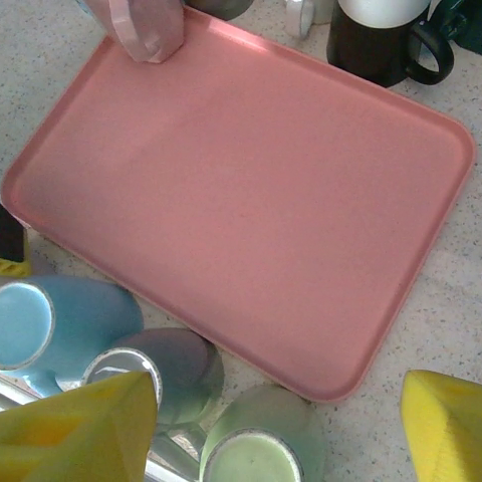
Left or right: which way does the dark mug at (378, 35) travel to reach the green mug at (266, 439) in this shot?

left

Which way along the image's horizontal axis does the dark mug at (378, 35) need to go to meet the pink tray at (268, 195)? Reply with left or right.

left

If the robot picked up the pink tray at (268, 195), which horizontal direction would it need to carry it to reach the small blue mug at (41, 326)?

left

